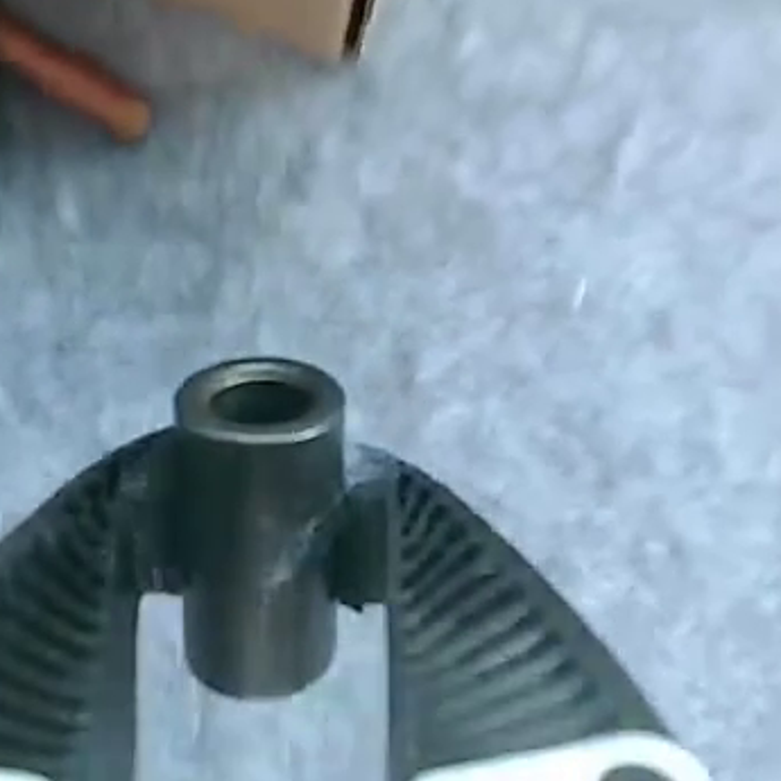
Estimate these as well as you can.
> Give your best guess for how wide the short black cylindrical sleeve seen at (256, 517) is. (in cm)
1.5 cm
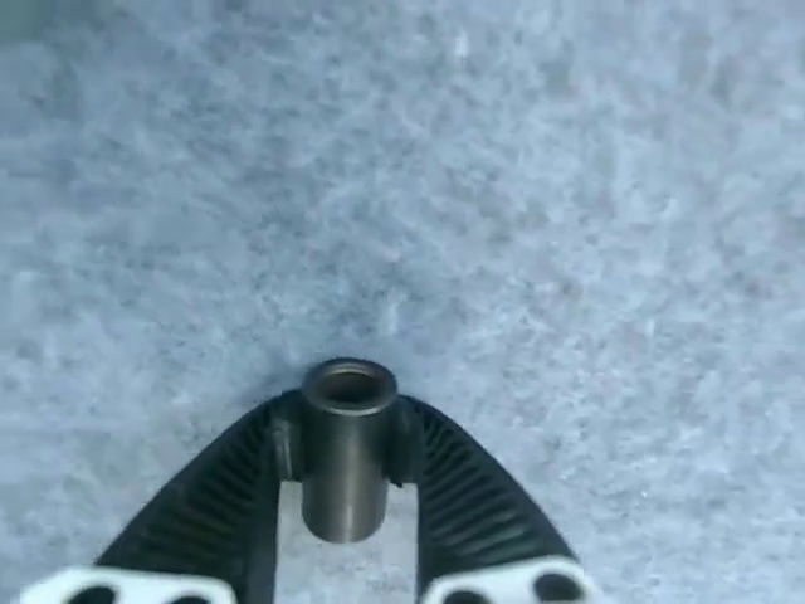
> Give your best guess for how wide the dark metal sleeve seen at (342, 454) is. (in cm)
1.7 cm
